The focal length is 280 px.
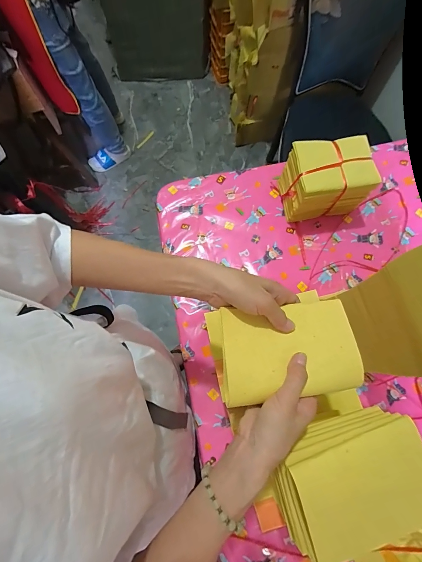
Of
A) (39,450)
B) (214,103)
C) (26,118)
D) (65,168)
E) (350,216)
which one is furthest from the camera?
(214,103)

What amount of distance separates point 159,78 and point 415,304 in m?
1.849

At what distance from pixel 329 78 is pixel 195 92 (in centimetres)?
82.6

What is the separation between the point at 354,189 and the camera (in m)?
0.584

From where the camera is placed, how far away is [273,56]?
111.3cm

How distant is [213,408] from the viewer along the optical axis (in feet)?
1.909

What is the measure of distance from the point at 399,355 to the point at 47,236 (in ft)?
1.684

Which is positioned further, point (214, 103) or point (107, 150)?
point (214, 103)

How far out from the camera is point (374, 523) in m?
0.308

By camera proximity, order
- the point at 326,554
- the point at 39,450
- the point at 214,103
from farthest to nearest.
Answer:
the point at 214,103, the point at 326,554, the point at 39,450

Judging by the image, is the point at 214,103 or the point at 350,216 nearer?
the point at 350,216

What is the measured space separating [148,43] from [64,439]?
6.285ft

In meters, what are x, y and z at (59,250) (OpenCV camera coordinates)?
(-0.174, -0.035, 0.322)

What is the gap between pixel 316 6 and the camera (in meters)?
0.860

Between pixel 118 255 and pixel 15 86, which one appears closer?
pixel 118 255

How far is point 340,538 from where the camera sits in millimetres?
307

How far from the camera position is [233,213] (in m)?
0.693

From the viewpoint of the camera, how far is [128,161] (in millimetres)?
1541

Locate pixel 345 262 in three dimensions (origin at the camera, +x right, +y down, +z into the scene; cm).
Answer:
(32.1, -4.4, 66.7)

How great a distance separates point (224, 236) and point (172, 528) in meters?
0.539

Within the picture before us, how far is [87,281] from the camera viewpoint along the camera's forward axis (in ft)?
1.119

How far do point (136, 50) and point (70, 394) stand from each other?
191.6 cm

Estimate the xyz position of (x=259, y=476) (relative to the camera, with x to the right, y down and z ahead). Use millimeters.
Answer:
(47, 188, 270)
